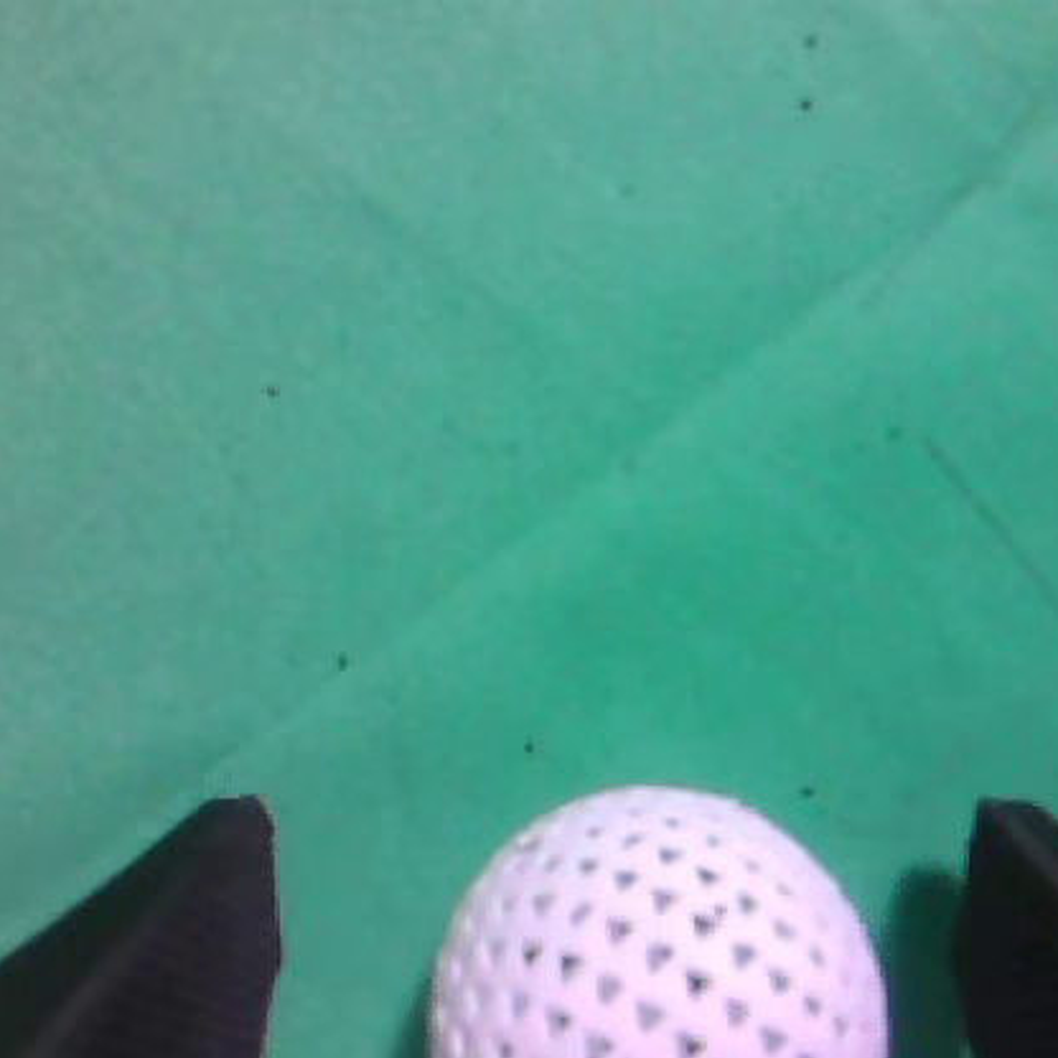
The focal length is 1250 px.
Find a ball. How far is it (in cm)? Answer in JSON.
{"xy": [654, 998], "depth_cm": 9.5}
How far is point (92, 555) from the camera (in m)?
0.13
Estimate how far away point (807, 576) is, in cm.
13.3
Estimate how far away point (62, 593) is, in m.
0.13
